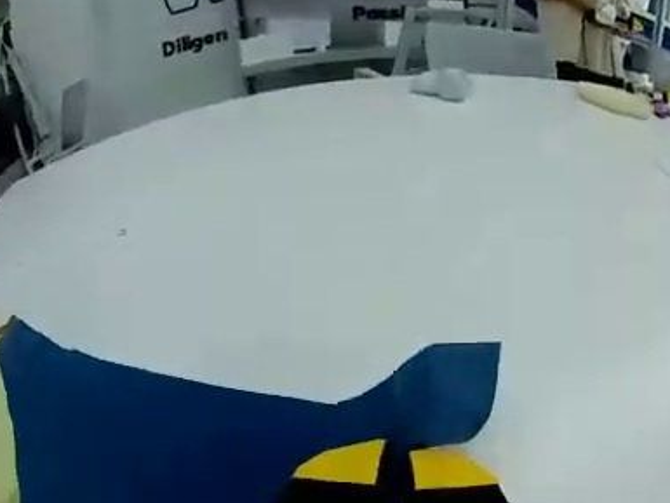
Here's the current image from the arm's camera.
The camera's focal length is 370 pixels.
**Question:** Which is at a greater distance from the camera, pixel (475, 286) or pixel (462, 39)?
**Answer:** Pixel (462, 39)

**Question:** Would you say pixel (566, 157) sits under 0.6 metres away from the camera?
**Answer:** Yes

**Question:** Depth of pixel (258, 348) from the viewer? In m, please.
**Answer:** ~0.204 metres

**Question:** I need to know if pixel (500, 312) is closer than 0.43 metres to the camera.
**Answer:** Yes

